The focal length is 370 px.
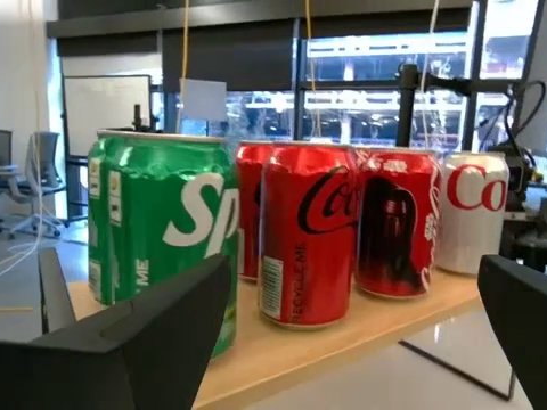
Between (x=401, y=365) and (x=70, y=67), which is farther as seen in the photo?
(x=70, y=67)

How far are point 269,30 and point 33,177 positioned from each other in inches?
111.31

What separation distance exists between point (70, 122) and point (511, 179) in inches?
190.08

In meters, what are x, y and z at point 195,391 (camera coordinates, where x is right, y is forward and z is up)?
(-0.018, 0.089, -0.044)

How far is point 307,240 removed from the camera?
0.23 m

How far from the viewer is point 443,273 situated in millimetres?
354

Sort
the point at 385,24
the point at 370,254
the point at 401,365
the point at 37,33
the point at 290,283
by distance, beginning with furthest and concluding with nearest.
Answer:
the point at 37,33 > the point at 385,24 > the point at 401,365 > the point at 370,254 > the point at 290,283

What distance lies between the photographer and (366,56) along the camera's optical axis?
3.45 m

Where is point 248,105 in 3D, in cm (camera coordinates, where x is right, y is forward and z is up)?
(-24.5, 395.3, 105.2)

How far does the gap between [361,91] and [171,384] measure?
12.258ft

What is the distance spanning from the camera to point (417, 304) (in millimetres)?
285

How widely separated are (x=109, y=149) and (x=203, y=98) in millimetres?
3768

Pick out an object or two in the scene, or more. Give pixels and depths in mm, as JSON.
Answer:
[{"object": "green can", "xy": [158, 238], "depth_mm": 179}]

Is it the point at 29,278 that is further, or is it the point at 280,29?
the point at 280,29

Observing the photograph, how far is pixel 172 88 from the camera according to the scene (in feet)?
13.63

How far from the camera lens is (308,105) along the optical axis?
12.218 ft

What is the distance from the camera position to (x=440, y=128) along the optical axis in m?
3.24

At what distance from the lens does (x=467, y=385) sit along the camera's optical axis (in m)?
0.41
